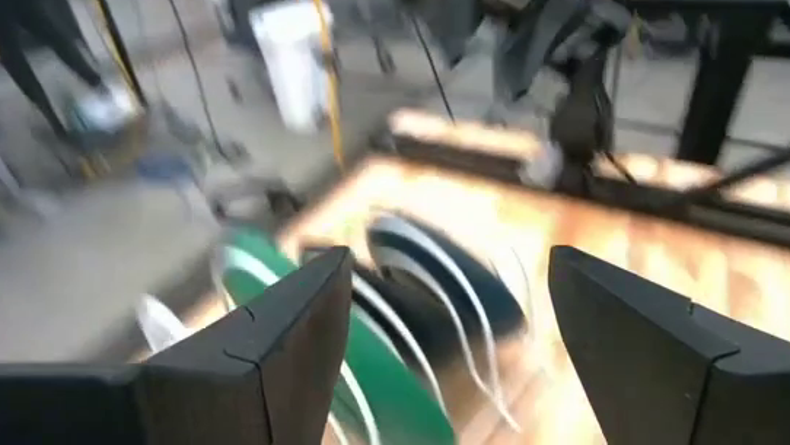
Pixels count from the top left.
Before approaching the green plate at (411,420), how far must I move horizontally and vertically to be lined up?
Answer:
left: 0.8 cm and down: 17.7 cm
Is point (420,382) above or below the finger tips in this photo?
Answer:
below
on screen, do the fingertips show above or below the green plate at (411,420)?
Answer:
above
